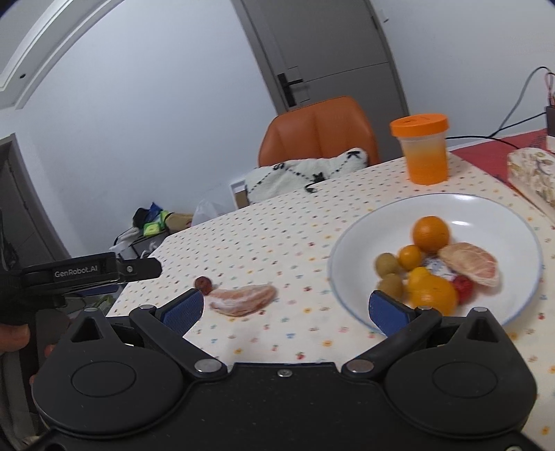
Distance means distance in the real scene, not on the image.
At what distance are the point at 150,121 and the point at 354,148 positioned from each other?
1.512 m

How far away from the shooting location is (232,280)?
0.345m

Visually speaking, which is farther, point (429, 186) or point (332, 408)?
point (429, 186)

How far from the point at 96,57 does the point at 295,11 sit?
1.565 m

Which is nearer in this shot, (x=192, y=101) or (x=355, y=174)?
(x=355, y=174)

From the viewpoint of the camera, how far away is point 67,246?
6.841ft

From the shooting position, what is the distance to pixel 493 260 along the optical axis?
16.7cm

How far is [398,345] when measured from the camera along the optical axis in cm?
6.5

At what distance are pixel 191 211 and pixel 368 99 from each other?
1511mm

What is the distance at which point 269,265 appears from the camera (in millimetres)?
345

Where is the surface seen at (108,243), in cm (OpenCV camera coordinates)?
(-167.5, 13.3, 205.2)

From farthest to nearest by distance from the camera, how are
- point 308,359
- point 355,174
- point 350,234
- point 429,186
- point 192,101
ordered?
point 192,101
point 355,174
point 429,186
point 350,234
point 308,359

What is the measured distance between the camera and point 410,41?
1033 mm

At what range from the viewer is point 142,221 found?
177.2cm

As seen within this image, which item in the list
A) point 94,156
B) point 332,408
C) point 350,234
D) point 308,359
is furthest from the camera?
point 94,156

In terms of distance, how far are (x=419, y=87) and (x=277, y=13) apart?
100.6cm

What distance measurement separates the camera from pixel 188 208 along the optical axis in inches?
74.32

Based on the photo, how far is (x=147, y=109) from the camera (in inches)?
60.68

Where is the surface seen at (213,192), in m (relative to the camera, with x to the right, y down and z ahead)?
(-0.517, -0.266, 1.829)

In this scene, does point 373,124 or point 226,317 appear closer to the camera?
point 226,317

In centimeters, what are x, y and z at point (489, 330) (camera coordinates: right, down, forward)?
(7.0, 3.4, 6.3)

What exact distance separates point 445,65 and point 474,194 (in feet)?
3.356

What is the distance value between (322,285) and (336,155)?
74.7cm
